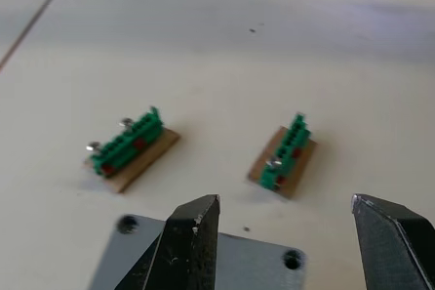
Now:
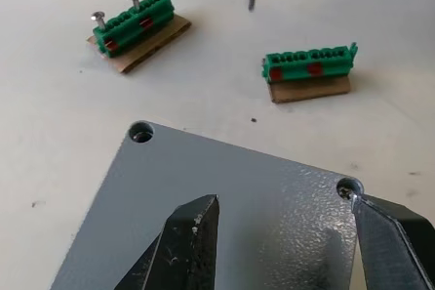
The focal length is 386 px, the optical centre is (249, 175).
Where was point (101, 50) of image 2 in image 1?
[98, 173]
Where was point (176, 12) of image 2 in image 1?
[165, 126]
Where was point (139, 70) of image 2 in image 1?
[134, 188]
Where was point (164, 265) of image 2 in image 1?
on the gripper
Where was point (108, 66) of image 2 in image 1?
[105, 187]
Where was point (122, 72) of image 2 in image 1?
[118, 192]
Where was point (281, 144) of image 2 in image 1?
hidden
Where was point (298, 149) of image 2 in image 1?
hidden
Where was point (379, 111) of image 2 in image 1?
hidden
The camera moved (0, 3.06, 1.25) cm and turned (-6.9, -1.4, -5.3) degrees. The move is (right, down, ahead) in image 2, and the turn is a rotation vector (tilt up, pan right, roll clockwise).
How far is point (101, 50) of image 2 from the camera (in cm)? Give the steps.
Match in image 1: (98, 173)
Lens distortion: small
Without the rotation = (98, 173) rotated by (6.9, 1.4, 5.3) degrees = (110, 113)
Shift in y = 113 - 50 = 63 px
Pixels from centre = 113 - 175 = -62 px
Depth = (focal length * move down - pixels from centre * move ahead) / shift = (386 * 3.06 - (-62) * 1.25) / 63 = (1181.16 - (-77.5)) / 63 = 1258.66 / 63 = 20.0 cm
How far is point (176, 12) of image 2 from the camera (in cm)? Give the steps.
Match in image 1: (165, 126)
Lens distortion: small
Without the rotation = (165, 126) rotated by (6.9, 1.4, 5.3) degrees = (180, 71)
Shift in y = 71 - 12 = 59 px
Pixels from centre = 71 - 175 = -104 px
Depth = (focal length * move down - pixels from centre * move ahead) / shift = (386 * 3.06 - (-104) * 1.25) / 59 = (1181.16 - (-130)) / 59 = 1311.16 / 59 = 22.2 cm
